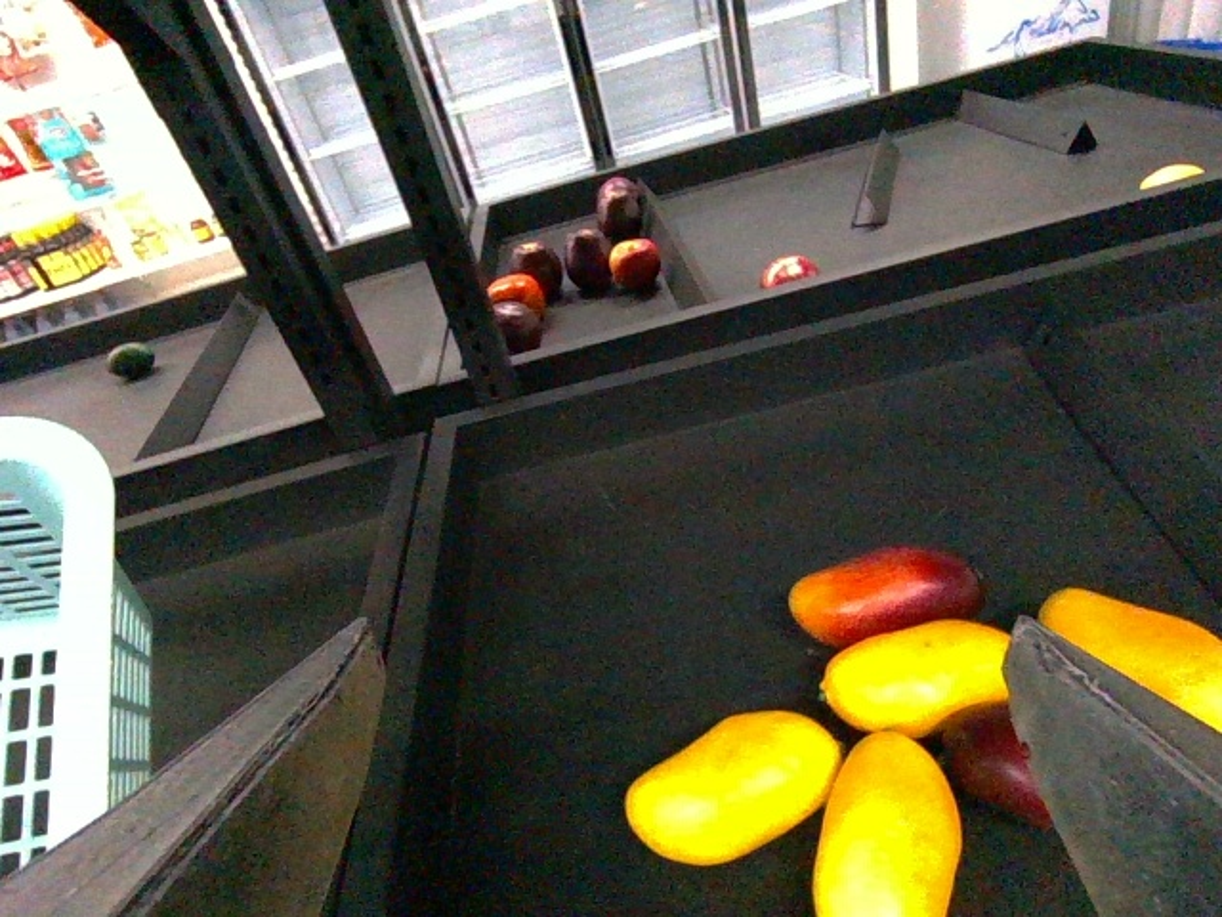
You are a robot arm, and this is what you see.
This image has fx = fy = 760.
From the small dark green fruit at pixel (130,360) to the yellow mango at pixel (736,788) it is 143.8 cm.
In the comparison between the small dark green fruit and the yellow mango, the closer to the camera is the yellow mango.
In real life, the yellow mango is about 11.9 cm long.
